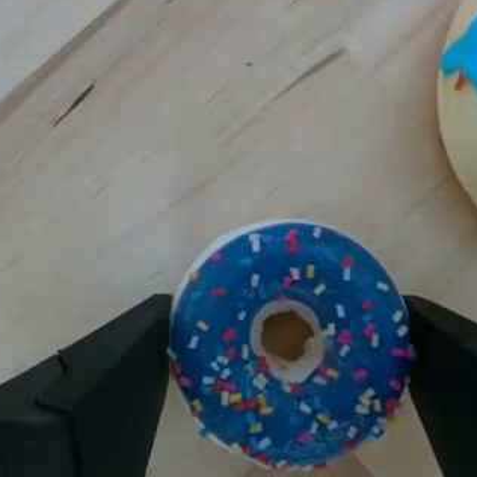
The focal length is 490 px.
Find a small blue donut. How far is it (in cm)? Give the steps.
Position in the image: (293, 424)
Edge pixels: (234, 234), (346, 451)
Size in the image = sqrt((346 - 234)**2 + (451 - 234)**2) = 244 px
True size ~ 4.5 cm
Depth = focal length * true size / size in the image = 490 * 4.5 / 244 = 9.0 cm
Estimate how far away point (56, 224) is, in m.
0.108
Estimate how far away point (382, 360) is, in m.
0.091
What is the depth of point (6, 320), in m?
0.106
